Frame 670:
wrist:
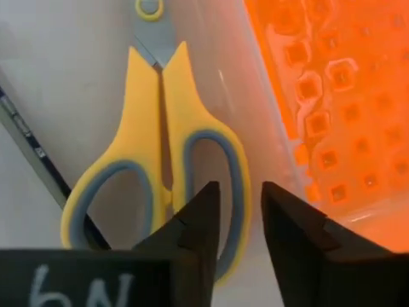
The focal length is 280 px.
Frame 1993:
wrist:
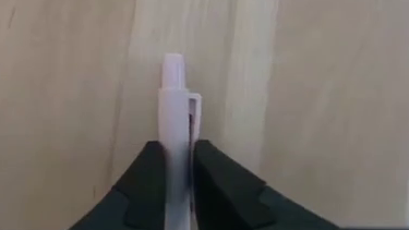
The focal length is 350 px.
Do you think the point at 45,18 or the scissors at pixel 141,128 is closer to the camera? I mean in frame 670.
the scissors at pixel 141,128
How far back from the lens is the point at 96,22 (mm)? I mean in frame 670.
roughly 120 millimeters
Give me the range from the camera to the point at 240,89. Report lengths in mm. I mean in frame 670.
roughly 125 millimeters
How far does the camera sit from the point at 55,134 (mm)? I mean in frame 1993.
roughly 100 millimeters
